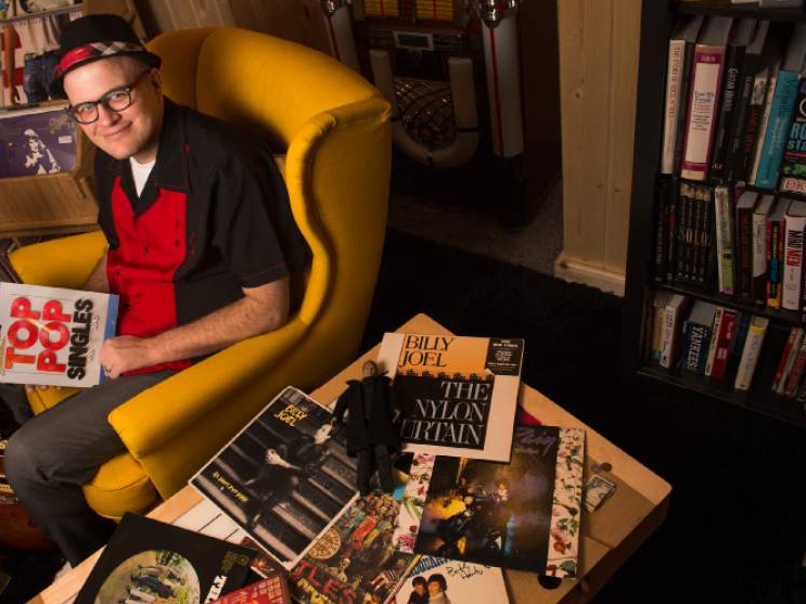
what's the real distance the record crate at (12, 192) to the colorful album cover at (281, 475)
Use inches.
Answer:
59.3in
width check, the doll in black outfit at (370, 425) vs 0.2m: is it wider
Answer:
no
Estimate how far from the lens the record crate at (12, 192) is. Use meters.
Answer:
3.067m
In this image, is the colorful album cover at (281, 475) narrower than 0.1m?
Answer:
no
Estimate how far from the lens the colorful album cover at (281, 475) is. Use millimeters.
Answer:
1952mm
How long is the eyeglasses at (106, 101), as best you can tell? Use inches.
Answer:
7.3in
